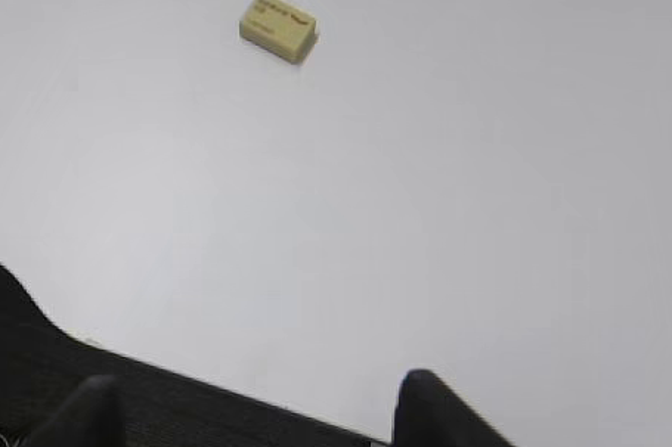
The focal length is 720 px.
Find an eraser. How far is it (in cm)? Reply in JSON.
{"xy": [275, 24], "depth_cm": 34.8}
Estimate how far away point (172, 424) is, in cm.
101.8
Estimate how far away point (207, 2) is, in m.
0.363
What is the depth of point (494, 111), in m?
0.351
